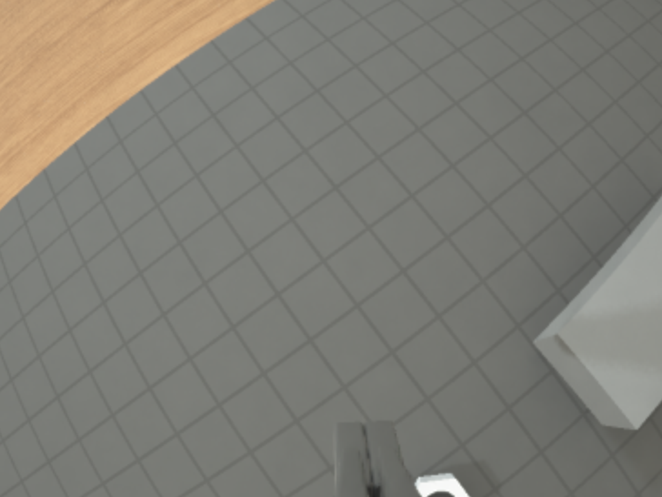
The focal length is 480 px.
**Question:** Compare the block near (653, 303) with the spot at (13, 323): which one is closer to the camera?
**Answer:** block near (653, 303)

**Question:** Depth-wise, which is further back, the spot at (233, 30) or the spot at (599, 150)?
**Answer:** spot at (233, 30)

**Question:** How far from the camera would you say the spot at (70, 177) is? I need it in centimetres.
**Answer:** 26.4

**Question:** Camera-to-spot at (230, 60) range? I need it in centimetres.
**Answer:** 27.2

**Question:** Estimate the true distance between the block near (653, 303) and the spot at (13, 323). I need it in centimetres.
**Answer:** 33.5

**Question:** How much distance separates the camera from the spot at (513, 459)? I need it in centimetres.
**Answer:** 19.4

